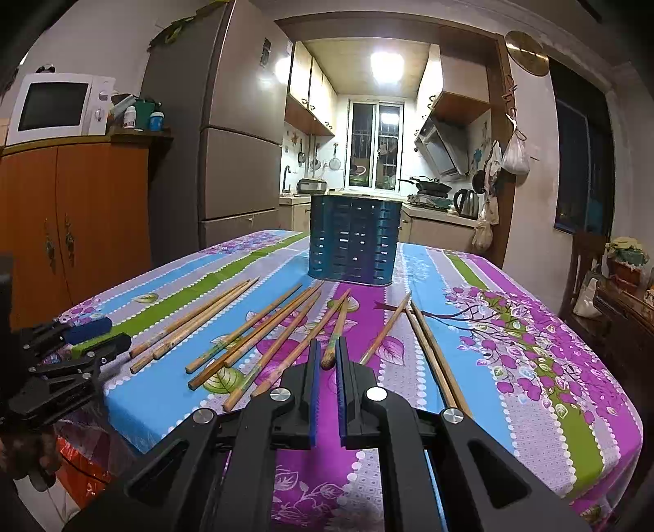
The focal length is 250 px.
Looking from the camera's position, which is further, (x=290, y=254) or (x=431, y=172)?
(x=431, y=172)

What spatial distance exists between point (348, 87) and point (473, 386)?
3611 mm

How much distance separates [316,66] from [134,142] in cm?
221.8

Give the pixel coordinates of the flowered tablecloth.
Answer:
(531,409)

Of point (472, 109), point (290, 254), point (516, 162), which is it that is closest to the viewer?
point (290, 254)

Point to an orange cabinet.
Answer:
[82,221]

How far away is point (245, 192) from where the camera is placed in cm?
100.5

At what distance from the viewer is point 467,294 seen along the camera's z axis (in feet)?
1.268

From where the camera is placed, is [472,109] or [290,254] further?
[472,109]

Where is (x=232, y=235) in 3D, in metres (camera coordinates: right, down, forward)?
(-0.381, -0.177, 0.975)

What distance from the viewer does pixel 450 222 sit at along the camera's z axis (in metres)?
1.484

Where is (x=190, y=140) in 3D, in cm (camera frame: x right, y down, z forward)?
(-50.8, -52.0, 74.3)

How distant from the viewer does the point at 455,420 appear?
0.204 ft

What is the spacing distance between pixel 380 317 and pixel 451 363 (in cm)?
11.3

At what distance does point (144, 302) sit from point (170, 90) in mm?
1037

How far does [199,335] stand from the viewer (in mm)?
244

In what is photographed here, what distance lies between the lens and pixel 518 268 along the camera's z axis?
1.187 metres

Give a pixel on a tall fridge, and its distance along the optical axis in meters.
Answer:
[241,143], 0.889 meters

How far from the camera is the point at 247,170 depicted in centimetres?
97.9

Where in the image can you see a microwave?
[57,107]

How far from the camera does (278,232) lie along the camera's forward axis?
0.854m
